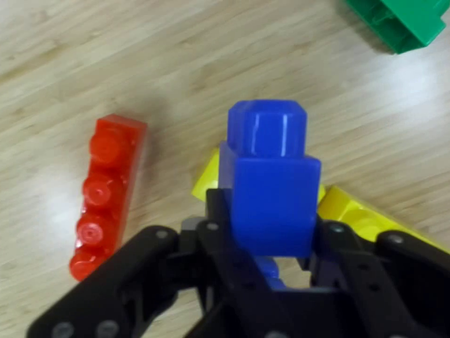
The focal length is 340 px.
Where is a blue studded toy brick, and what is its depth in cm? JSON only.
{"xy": [268, 172], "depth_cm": 12.9}
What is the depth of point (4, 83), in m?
0.272
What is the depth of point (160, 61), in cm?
26.3
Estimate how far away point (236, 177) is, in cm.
13.0
